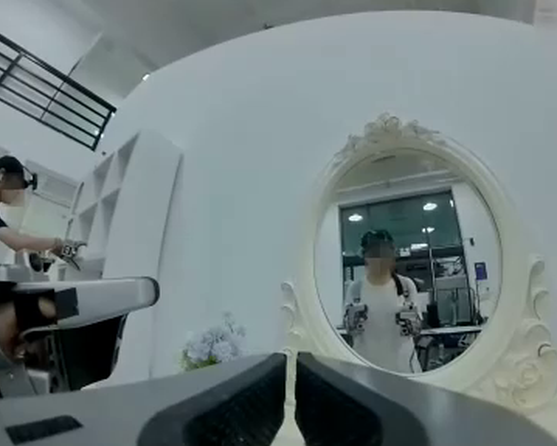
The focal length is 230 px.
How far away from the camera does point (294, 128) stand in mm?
828

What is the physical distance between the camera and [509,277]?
1.136ft

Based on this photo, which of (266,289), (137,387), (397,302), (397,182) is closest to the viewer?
(137,387)

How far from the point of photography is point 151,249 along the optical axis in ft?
3.248

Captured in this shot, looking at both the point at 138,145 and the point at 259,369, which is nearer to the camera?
the point at 259,369

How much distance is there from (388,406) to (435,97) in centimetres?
80.2

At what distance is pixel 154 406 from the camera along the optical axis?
5.4 cm

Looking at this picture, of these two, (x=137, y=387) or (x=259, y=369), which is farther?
(x=259, y=369)

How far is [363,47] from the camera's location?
0.807 m

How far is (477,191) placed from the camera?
448 mm

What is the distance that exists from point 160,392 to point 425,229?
0.606m

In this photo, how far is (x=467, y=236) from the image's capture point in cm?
44.6

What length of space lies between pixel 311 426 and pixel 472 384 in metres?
0.489

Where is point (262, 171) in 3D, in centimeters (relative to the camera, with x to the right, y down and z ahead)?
(-5.6, -18.4, 83.3)

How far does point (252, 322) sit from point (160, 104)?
6.400ft

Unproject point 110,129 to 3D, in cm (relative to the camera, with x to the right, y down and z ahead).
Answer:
(-220.5, -123.6, 267.2)

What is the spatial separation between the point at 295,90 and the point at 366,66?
299mm

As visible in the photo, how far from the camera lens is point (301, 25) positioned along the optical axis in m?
1.139

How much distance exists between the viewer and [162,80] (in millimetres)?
2127

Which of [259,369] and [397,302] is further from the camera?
[397,302]

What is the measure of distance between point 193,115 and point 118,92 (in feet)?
13.207

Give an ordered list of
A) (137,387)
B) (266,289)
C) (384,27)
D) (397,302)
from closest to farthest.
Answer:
(137,387), (397,302), (266,289), (384,27)

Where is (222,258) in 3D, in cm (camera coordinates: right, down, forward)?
(-19.4, 12.2, 79.7)
